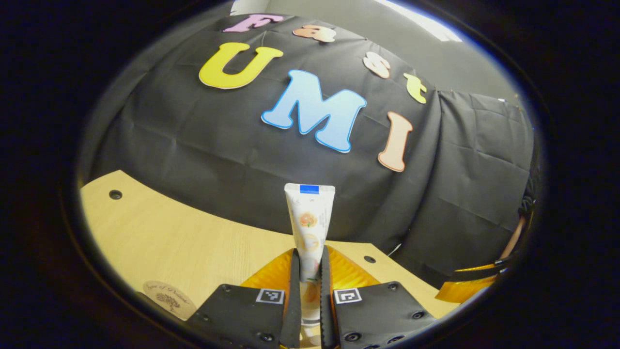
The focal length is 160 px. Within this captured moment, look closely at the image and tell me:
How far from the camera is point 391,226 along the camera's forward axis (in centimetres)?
98.5

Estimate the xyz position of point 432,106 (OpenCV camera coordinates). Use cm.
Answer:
(101.5, -68.9, 86.6)

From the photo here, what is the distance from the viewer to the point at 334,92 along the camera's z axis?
0.639m

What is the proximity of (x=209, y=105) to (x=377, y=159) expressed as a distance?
88.5cm

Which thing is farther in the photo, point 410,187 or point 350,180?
point 410,187

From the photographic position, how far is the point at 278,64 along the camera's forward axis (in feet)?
1.730

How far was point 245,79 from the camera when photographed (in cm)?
50.6

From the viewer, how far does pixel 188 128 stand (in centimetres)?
47.6

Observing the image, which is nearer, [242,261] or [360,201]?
[242,261]

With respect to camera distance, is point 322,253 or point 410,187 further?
point 410,187

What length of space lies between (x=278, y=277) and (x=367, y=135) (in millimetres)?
811

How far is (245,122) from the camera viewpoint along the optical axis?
22.00 inches

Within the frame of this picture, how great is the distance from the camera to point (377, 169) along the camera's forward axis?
0.817 m

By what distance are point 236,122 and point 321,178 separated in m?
0.472

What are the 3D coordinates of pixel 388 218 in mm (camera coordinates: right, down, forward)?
(537, 313, 952)

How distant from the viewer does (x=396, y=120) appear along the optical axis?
783mm

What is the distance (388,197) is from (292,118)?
765 millimetres
